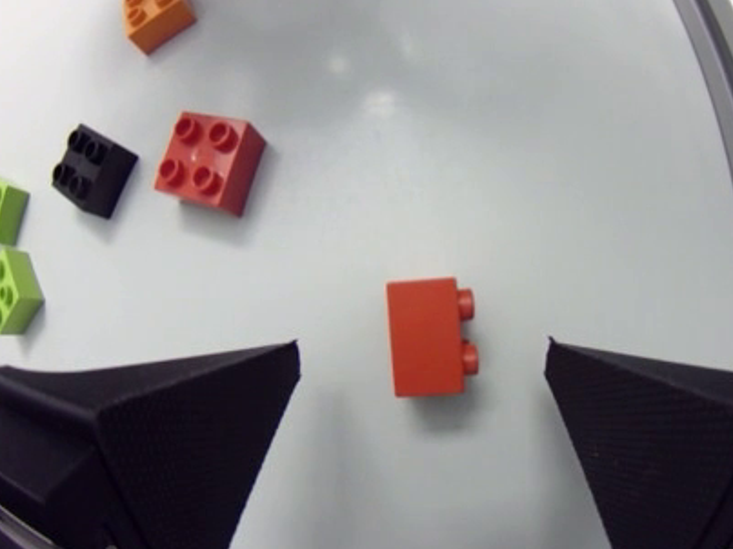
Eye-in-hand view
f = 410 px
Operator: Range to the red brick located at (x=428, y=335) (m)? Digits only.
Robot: 0.107
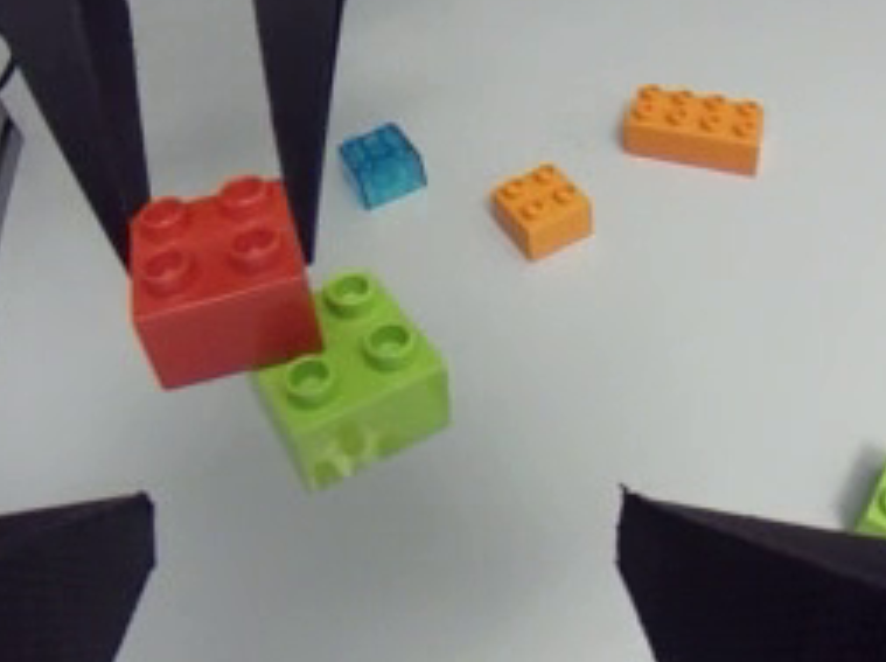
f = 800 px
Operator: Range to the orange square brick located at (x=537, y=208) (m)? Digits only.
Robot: 0.324
